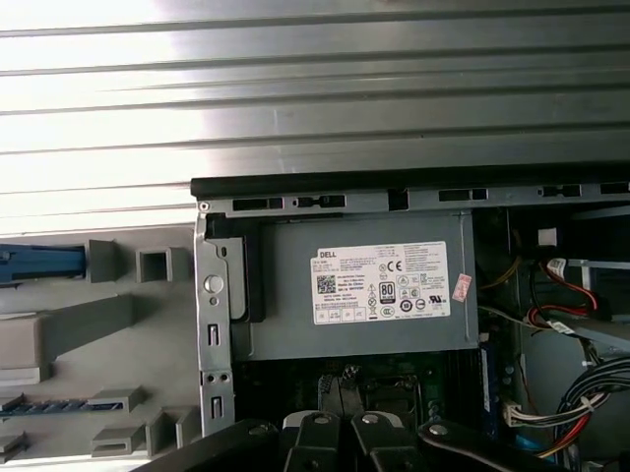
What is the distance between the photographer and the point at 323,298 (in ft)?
0.714

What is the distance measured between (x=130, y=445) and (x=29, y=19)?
1.357ft

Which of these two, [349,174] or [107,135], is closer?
[349,174]

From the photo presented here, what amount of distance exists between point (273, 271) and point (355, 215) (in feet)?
0.182

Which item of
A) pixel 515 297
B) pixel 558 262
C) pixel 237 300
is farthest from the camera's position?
pixel 515 297

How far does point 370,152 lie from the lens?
1.238ft

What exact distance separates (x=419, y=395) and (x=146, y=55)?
415 millimetres

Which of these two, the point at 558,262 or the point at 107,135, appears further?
the point at 107,135

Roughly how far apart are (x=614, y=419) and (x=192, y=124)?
50.2cm

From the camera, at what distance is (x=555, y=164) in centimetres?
21.4

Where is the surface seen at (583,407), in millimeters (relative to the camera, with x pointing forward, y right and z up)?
(307, 214, -134)

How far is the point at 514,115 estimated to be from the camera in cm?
38.0

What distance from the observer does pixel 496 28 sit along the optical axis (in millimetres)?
384

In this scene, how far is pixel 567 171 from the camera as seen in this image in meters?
0.212

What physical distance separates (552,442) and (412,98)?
33.2cm

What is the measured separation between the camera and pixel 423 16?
38.2 cm

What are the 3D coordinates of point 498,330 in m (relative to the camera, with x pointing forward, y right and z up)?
(0.359, 0.170, -0.084)

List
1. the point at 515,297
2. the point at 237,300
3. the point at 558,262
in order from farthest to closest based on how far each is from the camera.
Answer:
the point at 515,297, the point at 558,262, the point at 237,300

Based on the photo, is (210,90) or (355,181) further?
(210,90)

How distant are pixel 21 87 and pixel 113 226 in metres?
0.163

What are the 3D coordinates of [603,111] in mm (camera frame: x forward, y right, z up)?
(382, 286, 128)

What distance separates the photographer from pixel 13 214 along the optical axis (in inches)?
14.57

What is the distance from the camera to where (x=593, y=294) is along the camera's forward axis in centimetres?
28.8
